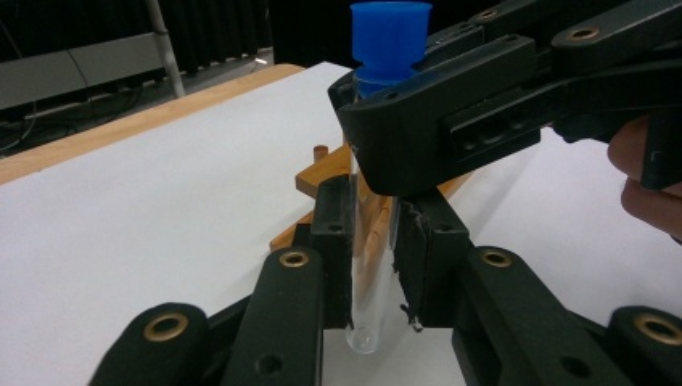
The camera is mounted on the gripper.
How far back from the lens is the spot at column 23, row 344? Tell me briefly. It's 19.4 cm away.
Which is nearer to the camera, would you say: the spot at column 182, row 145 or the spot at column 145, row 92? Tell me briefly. That would be the spot at column 182, row 145.
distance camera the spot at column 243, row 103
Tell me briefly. Estimated at 44.0 cm.
